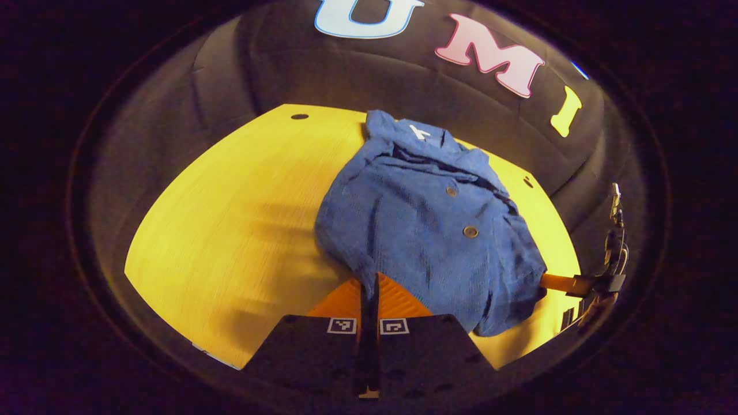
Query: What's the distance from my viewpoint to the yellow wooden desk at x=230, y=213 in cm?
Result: 20.7
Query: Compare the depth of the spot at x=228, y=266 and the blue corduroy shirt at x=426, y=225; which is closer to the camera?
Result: spot at x=228, y=266
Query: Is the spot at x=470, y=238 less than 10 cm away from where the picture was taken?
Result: no
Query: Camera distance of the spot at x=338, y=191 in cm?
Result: 25.8
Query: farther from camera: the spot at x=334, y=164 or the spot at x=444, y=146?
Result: spot at x=444, y=146
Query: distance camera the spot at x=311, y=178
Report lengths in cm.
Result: 27.9
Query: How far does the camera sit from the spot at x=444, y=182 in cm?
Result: 31.0
